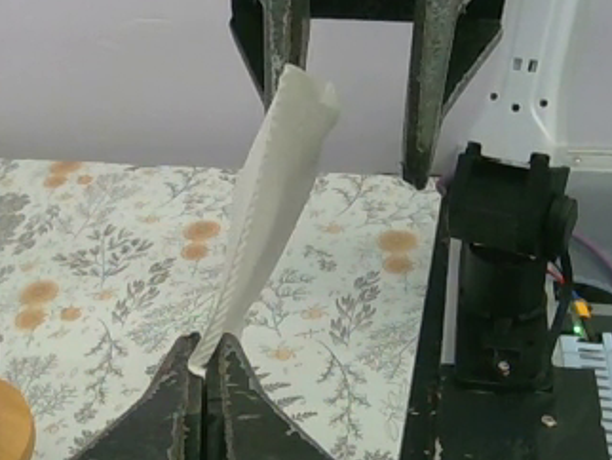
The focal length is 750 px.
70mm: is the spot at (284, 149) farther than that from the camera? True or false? True
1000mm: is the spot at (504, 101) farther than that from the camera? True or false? False
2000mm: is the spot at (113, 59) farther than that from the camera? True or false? False
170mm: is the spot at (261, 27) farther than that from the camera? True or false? True
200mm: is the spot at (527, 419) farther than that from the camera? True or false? True
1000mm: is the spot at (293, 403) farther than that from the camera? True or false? False
